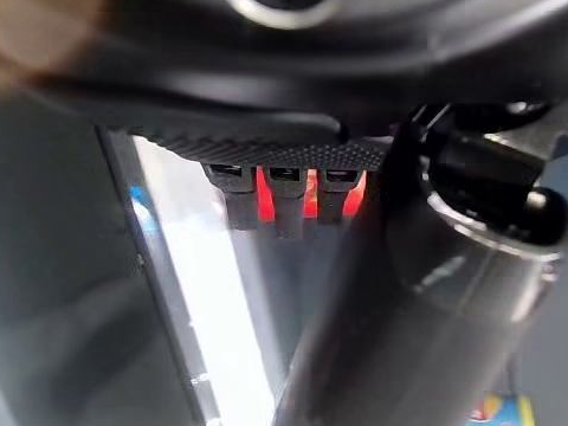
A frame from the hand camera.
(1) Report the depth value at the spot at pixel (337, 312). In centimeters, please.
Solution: 7.4 centimeters
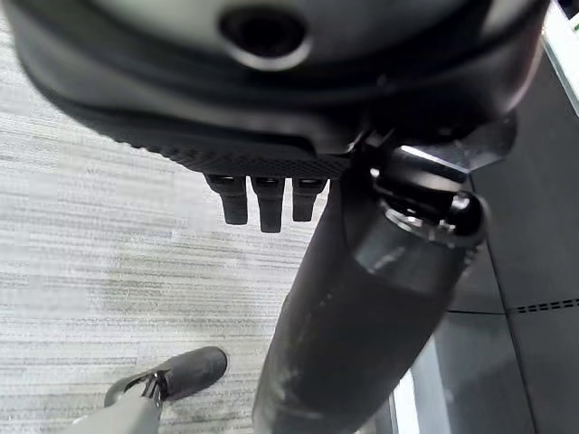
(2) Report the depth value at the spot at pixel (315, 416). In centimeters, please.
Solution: 8.4 centimeters
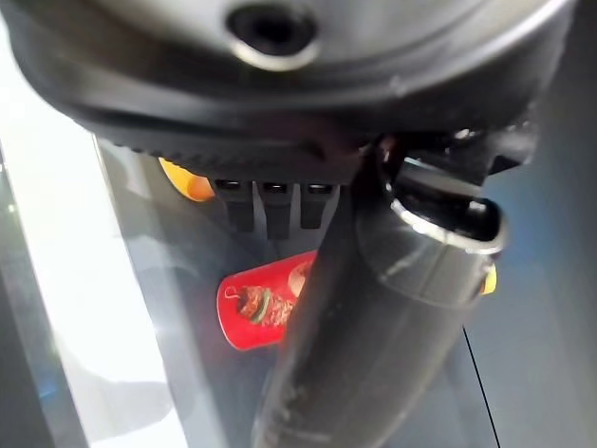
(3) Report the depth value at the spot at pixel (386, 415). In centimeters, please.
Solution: 7.6 centimeters
